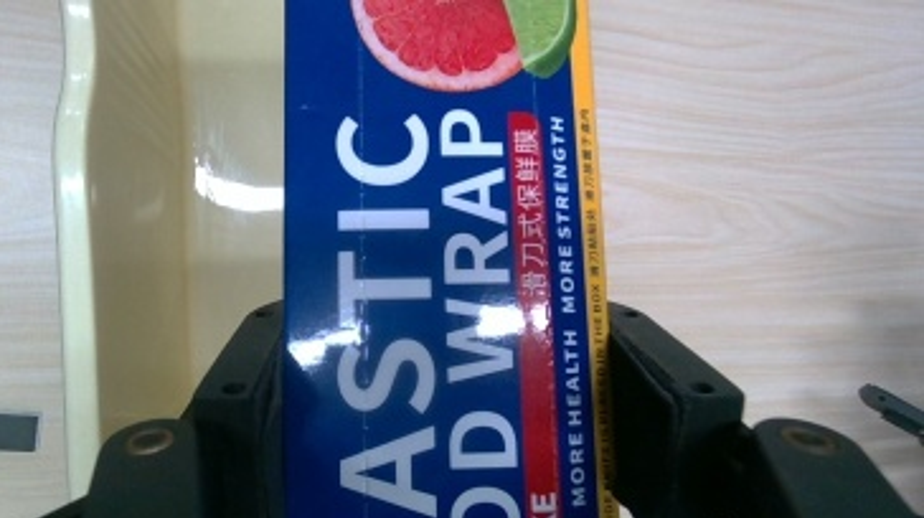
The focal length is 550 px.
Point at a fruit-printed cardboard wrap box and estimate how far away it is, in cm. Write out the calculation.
Position in the image: (450, 511)
Endpoints: (288, 304), (605, 304)
Apparent span = 605 - 288 = 317 px
Physical span ≈ 5.0 cm
Distance from the camera = focal length · physical span / apparent span = 550 · 5.0 / 317 = 8.7 cm
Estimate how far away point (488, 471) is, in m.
0.082
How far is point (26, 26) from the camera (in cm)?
30.2
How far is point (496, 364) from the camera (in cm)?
8.4
